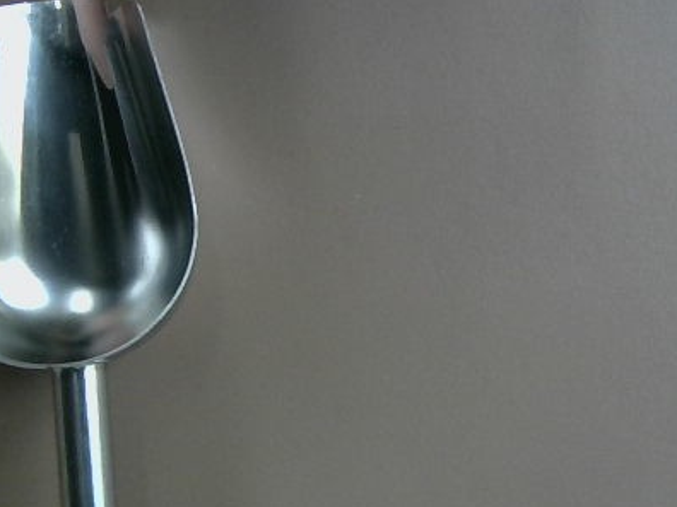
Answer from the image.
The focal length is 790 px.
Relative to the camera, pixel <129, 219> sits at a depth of 31.1 cm.
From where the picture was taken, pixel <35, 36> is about 31.2 cm away.
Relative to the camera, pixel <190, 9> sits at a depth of 32.8 cm.
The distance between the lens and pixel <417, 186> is 32.7 cm.
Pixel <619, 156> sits 32.6 cm from the camera.
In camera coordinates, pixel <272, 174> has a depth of 32.8 cm.
